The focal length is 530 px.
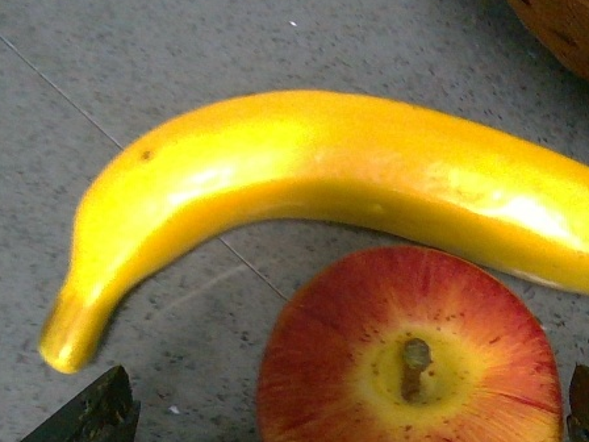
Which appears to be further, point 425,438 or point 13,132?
point 13,132

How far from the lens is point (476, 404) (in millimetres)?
100

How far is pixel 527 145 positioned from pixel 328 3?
121 millimetres

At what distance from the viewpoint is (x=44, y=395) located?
16.6 centimetres

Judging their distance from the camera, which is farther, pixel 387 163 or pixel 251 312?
pixel 251 312

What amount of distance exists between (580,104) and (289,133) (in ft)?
0.39

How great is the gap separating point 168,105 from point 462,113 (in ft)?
0.38

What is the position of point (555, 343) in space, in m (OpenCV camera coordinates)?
(0.082, 0.038, 0.161)

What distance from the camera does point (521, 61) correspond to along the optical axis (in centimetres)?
21.2

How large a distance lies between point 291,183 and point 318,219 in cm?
2.2

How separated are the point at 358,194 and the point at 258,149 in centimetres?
3.2

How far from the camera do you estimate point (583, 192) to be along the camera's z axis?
0.14m

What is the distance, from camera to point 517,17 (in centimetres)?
22.3

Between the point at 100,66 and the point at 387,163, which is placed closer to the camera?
the point at 387,163

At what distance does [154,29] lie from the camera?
237 mm

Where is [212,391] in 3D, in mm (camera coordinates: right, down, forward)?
(-26, 54, 162)

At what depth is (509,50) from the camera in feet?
0.70

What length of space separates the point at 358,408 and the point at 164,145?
100 millimetres

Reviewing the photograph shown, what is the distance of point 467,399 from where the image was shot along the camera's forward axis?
0.10m

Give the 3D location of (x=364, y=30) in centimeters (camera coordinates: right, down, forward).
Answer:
(2.9, -7.9, 22.6)

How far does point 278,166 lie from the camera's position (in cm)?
15.7

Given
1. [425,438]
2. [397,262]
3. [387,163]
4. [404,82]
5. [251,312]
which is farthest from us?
[404,82]

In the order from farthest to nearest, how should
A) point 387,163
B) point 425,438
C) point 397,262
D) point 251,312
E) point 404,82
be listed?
1. point 404,82
2. point 251,312
3. point 387,163
4. point 397,262
5. point 425,438
